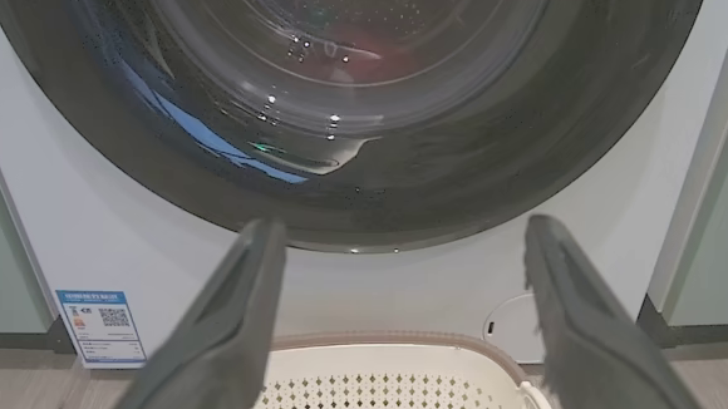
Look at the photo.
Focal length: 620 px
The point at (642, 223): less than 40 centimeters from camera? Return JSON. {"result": false}
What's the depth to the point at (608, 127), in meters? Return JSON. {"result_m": 0.453}
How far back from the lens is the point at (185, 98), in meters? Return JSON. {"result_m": 0.492}
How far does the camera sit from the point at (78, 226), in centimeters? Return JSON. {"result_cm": 58.8}
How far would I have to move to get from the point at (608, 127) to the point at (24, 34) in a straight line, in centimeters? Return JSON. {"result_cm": 42.3}
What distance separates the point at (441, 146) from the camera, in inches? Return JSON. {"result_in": 19.2}
